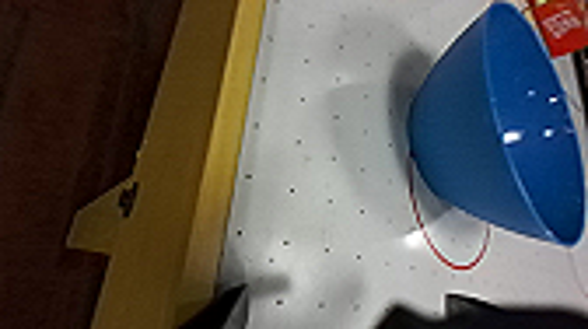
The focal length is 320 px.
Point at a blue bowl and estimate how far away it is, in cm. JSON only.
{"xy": [495, 148], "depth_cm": 15.6}
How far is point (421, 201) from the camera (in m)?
0.222
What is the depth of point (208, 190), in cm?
11.4
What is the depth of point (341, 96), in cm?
19.2
